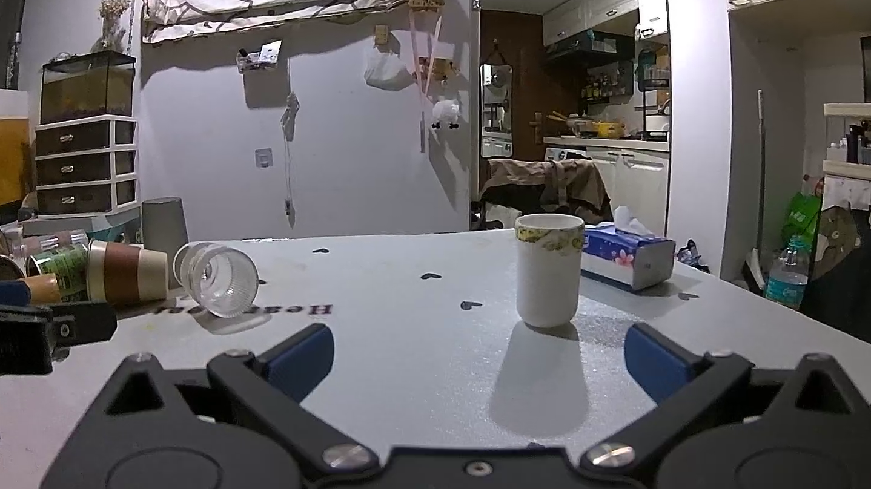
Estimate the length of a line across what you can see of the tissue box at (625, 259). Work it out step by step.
Actual size ≈ 6.2 cm
Edges: (619, 284), (633, 233)
Size in the image = √((633 − 619)² + (284 − 233)²) = 53 px
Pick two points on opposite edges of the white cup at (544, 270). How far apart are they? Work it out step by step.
Actual size ≈ 5.8 cm
Edges: (517, 270), (579, 270)
Size in the image = 579 − 517 = 62 px
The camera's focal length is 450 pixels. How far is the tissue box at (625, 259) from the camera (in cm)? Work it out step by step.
Depth = focal length × actual size ÷ size in the image = 450 × 6.2 ÷ 53 = 52.6 cm
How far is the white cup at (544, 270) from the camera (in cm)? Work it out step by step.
Depth = focal length × actual size ÷ size in the image = 450 × 5.8 ÷ 62 = 42.1 cm
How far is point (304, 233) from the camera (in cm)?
135.2
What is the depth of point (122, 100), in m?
1.045
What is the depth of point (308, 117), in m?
1.298
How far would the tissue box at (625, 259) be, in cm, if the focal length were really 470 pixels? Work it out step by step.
Depth = focal length × actual size ÷ size in the image = 470 × 6.2 ÷ 53 = 55.0 cm
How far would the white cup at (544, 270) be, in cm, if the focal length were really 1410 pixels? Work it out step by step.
Depth = focal length × actual size ÷ size in the image = 1410 × 5.8 ÷ 62 = 131.9 cm
